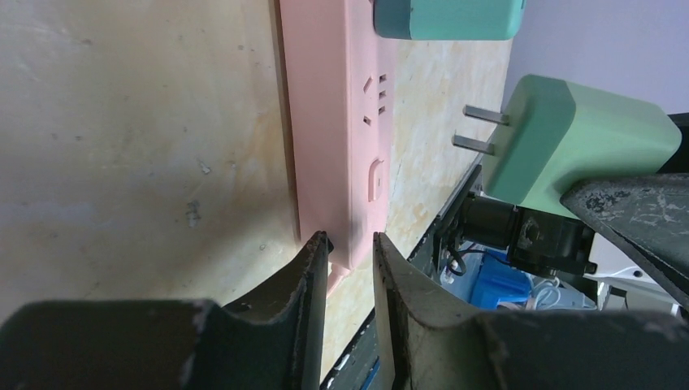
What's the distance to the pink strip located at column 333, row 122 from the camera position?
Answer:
5in
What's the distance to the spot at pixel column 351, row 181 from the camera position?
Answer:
5in
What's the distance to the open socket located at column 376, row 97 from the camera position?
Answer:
5in
